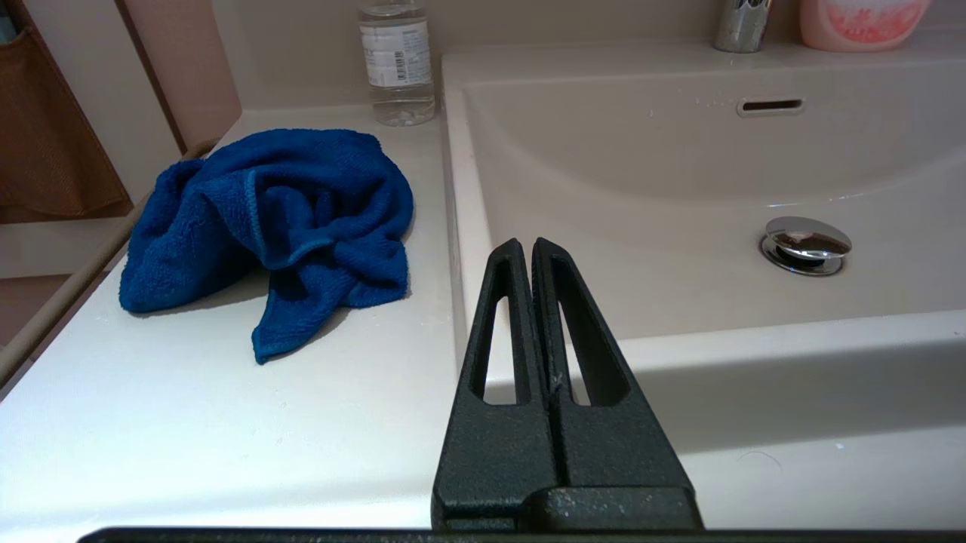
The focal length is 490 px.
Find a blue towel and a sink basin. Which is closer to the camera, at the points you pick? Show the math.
Blue towel: pixel (272, 225), depth ~ 24.8 cm
Sink basin: pixel (641, 189), depth ~ 47.8 cm
Compare the depths: 24.8 < 47.8
Closer: blue towel
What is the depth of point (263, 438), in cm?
20.4
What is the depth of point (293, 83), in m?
0.507
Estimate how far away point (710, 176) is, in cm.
47.9
